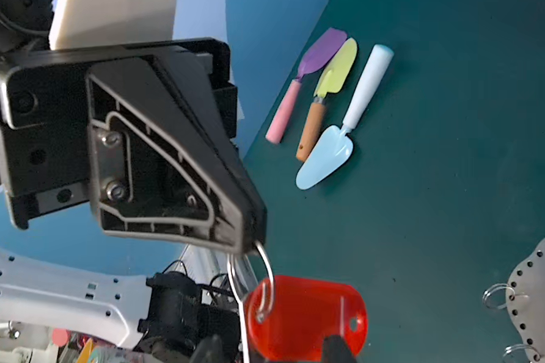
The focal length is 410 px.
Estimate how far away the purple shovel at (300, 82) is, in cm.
63.4
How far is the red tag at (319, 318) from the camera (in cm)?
12.2
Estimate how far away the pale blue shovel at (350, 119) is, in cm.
48.4
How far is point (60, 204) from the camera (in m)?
0.158
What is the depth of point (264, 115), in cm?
81.4
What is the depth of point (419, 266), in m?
0.377
